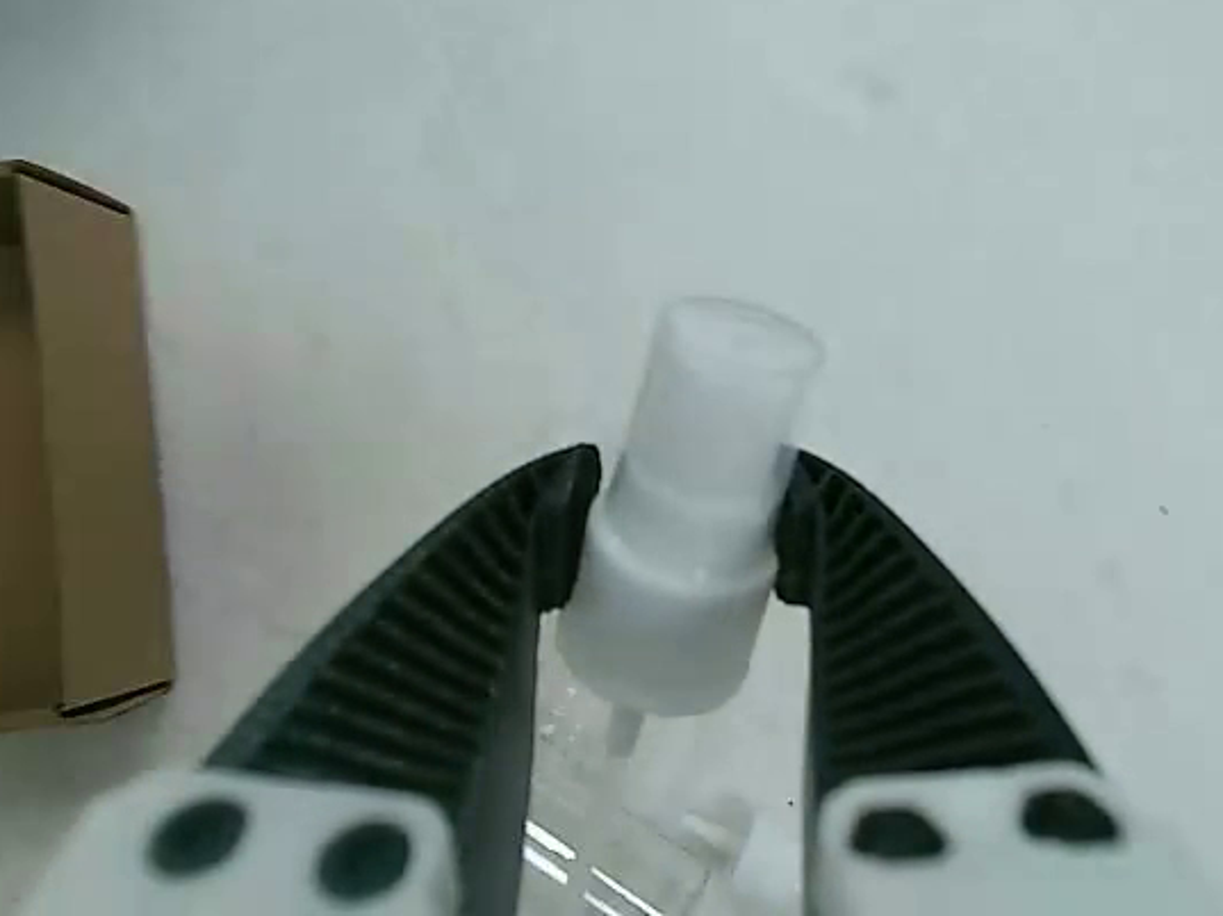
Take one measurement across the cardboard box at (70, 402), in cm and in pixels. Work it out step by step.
True size ≈ 15.6 cm
Opposite edges: (70, 181), (70, 718)
Apparent size = 718 - 181 = 537 px
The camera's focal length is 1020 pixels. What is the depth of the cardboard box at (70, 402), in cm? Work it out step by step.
Distance from the camera = focal length · true size / apparent size = 1020 · 15.6 / 537 = 29.6 cm
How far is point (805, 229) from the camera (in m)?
0.32
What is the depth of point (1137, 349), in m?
0.31
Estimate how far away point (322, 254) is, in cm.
32.7
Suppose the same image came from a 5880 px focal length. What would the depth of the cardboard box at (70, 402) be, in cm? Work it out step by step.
Distance from the camera = focal length · true size / apparent size = 5880 · 15.6 / 537 = 170.8 cm
